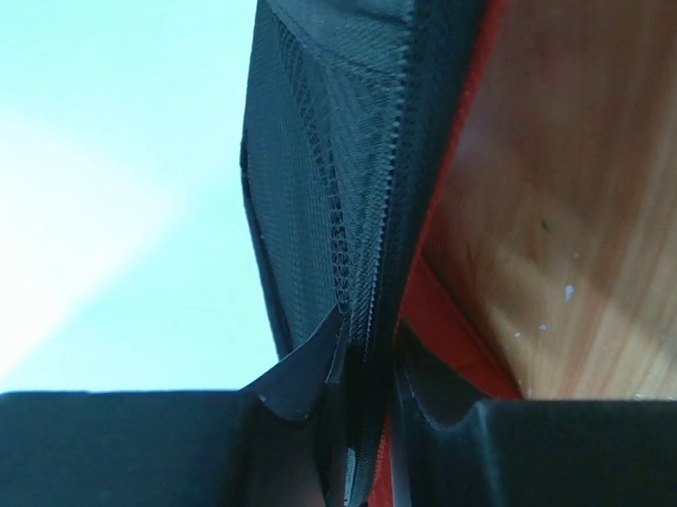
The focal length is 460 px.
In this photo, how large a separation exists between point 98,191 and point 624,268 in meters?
0.71

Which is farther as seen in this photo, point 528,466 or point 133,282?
point 133,282

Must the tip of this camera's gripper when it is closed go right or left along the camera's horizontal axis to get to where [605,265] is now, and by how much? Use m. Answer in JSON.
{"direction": "right", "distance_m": 0.075}

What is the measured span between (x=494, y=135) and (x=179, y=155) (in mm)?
593

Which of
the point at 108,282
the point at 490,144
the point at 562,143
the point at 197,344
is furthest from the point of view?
the point at 197,344

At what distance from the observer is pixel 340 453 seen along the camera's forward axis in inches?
3.47

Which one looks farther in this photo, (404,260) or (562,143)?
(562,143)

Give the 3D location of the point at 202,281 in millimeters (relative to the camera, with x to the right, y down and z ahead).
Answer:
(-233, 49, 805)

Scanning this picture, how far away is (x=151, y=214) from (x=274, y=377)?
2.287 feet

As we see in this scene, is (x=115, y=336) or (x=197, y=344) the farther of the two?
(x=197, y=344)

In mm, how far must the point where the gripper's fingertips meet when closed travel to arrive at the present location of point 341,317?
23

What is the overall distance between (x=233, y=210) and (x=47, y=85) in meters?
0.29

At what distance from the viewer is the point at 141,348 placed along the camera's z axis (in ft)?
2.76

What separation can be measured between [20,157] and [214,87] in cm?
27.2

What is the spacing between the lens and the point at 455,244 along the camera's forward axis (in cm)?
24.1

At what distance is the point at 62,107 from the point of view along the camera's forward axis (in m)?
0.62

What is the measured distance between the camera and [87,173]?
66.8cm

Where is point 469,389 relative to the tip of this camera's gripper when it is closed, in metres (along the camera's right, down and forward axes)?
(0.012, 0.004, -0.071)

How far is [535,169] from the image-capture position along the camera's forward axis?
6.38 inches

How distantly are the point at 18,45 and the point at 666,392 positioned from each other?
71.8 cm

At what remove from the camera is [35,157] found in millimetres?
641

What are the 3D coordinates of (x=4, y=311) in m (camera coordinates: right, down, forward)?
(-0.514, 0.089, 0.737)

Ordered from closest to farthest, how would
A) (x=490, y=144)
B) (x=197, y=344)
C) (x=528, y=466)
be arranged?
(x=528, y=466) → (x=490, y=144) → (x=197, y=344)

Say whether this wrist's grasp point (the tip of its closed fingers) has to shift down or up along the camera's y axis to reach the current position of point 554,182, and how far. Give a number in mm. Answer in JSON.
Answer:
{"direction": "up", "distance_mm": 45}

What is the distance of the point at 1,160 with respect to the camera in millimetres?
632

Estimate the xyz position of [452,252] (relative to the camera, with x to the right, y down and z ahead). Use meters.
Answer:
(0.063, 0.000, 0.248)

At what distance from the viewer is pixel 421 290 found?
273 mm
